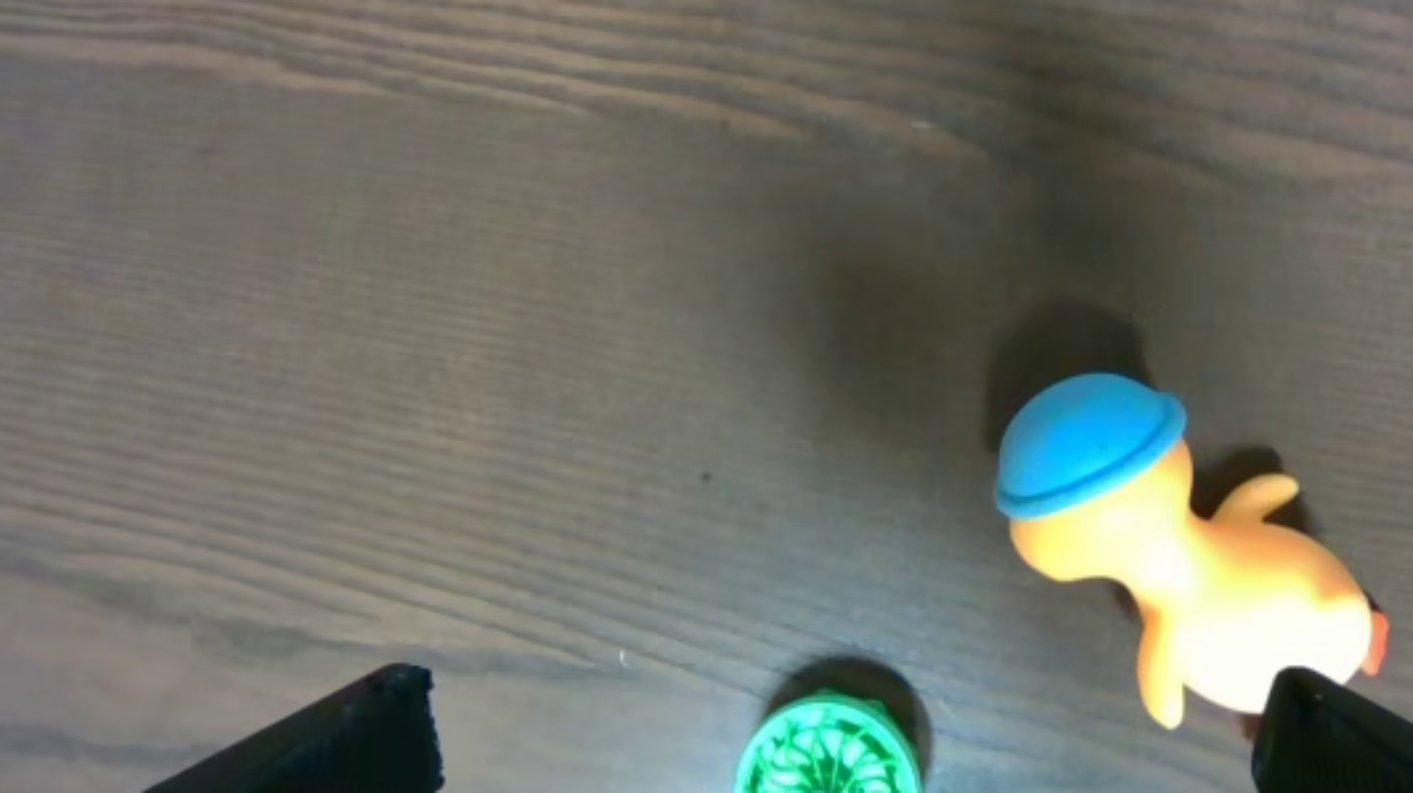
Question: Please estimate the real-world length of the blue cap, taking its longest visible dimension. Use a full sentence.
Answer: In the real world, the longest dimension of the blue cap is about 47 millimeters.

